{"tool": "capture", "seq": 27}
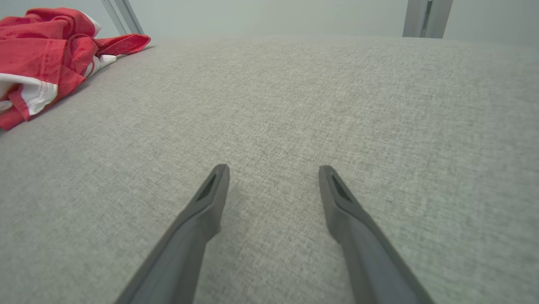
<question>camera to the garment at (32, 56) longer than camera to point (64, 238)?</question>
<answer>yep</answer>
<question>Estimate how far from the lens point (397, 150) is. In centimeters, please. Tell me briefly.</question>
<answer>Maybe 10.8 centimeters.</answer>
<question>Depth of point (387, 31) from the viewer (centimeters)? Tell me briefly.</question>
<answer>I'd estimate 48.7 centimeters.</answer>
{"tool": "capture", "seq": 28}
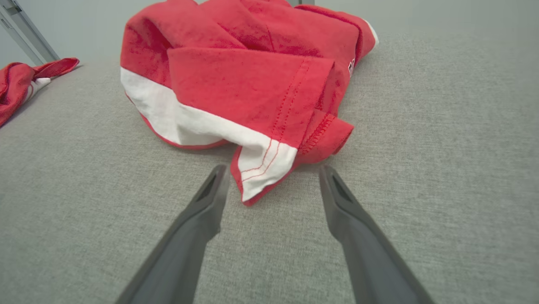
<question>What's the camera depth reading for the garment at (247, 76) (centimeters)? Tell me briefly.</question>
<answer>Somewhere near 13.6 centimeters.</answer>
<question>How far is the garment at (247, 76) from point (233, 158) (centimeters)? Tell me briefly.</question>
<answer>5.5 centimeters</answer>
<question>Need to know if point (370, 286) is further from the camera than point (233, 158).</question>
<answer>nope</answer>
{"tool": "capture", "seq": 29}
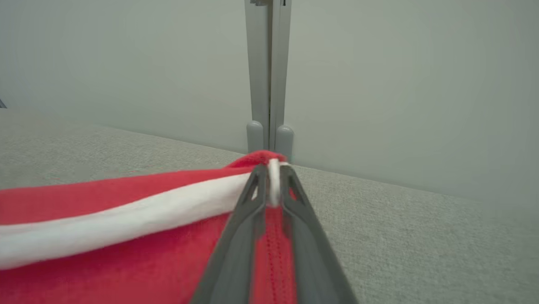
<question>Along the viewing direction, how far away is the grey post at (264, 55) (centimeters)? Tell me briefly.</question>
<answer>Roughly 42.8 centimeters.</answer>
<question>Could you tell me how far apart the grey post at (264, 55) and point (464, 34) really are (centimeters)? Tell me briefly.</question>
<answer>Best guess: 31.2 centimeters.</answer>
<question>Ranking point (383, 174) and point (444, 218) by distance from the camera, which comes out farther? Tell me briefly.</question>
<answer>Point (383, 174) is the more distant one.</answer>
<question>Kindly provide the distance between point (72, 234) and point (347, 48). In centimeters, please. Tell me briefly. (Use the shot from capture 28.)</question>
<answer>Just about 25.2 centimeters.</answer>
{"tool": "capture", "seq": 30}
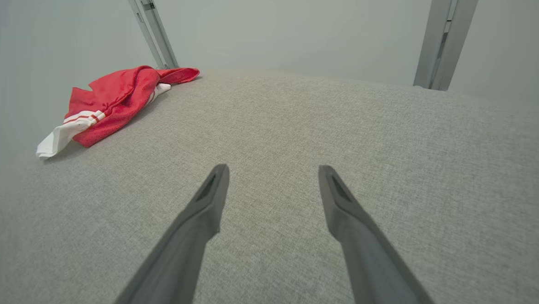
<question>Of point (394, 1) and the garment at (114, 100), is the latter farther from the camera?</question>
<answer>nope</answer>
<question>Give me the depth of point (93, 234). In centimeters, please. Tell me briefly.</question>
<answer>19.1 centimeters, roughly.</answer>
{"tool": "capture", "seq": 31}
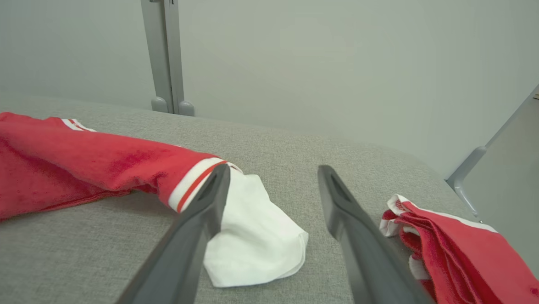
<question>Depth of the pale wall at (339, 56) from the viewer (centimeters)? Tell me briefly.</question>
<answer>I'd say 54.5 centimeters.</answer>
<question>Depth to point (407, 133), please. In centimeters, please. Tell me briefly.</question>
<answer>Looks like 68.1 centimeters.</answer>
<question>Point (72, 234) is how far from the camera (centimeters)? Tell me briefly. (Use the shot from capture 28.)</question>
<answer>Close to 15.7 centimeters.</answer>
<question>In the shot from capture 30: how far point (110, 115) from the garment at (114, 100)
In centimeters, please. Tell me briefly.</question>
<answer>The distance is about 2.9 centimeters.</answer>
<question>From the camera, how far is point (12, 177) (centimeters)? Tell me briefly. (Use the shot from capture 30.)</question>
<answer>I'd say 29.6 centimeters.</answer>
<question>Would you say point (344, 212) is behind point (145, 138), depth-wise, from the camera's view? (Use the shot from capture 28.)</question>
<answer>nope</answer>
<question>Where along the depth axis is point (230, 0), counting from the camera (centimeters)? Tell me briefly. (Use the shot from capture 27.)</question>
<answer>Roughly 63.0 centimeters from the viewpoint.</answer>
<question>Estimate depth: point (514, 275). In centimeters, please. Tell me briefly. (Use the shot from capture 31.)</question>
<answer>It's 14.8 centimeters away.</answer>
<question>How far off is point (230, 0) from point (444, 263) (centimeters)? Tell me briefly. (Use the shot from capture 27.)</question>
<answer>Around 74.4 centimeters.</answer>
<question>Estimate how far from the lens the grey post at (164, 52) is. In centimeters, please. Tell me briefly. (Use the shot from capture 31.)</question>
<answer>I'd say 54.0 centimeters.</answer>
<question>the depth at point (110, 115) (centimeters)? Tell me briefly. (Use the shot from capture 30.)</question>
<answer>About 31.5 centimeters from the camera.</answer>
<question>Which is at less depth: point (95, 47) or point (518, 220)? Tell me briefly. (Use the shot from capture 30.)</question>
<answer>Point (518, 220) is closer.</answer>
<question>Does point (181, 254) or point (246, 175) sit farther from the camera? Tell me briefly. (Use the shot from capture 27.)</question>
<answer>Looks like point (246, 175).</answer>
